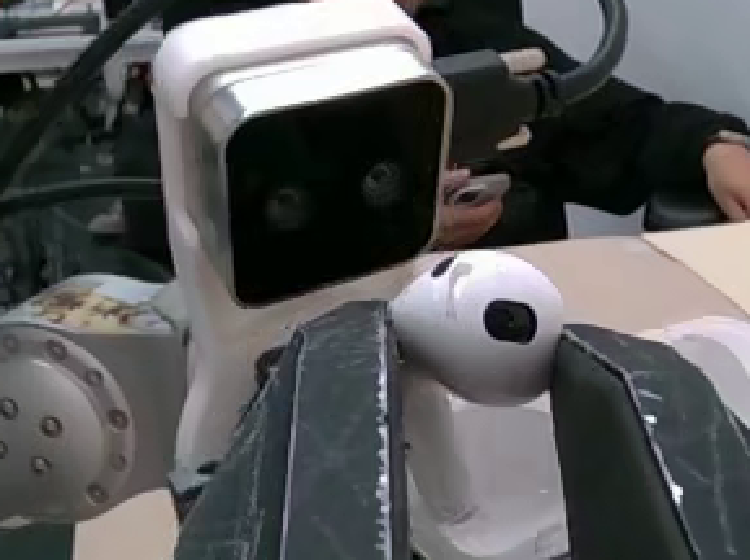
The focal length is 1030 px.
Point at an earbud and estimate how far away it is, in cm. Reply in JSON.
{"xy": [478, 320], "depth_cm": 9.5}
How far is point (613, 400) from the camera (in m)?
0.079
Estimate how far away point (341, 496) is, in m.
0.066
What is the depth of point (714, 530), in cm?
6.5
